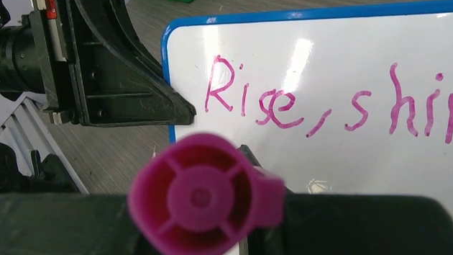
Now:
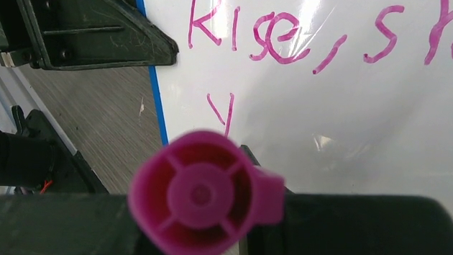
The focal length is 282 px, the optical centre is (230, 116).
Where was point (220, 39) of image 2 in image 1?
[231, 107]
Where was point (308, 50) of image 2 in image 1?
[302, 118]
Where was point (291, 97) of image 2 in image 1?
[289, 155]
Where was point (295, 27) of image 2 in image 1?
[292, 101]
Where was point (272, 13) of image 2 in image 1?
[274, 90]
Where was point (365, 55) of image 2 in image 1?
[346, 124]
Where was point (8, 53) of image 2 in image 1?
[59, 113]
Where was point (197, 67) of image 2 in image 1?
[212, 127]
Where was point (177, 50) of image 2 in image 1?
[195, 113]
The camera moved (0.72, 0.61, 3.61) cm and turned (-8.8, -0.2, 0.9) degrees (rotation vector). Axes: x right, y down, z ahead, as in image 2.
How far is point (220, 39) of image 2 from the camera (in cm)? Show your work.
In image 1: (231, 107)
Lens distortion: small
Corrected for the turn = (231, 107) rotated by (8.8, 0.2, -0.9) degrees = (232, 63)
Shift in y = 63 − 39 = 24 px
Pixels from centre = 63 − 116 = -53 px
Depth = (focal length × move down − pixels from centre × move ahead) / shift = (282 × 0.61 − (-53) × 3.61) / 24 = (172.02 − (-191.33)) / 24 = 363.35 / 24 = 15.1 cm
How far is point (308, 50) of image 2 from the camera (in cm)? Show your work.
In image 1: (302, 118)
Lens distortion: small
Corrected for the turn = (302, 118) rotated by (8.8, 0.2, -0.9) degrees = (304, 73)
Shift in y = 73 − 50 = 23 px
Pixels from centre = 73 − 116 = -43 px
Depth = (focal length × move down − pixels from centre × move ahead) / shift = (282 × 0.61 − (-43) × 3.61) / 23 = (172.02 − (-155.23)) / 23 = 327.25 / 23 = 14.2 cm
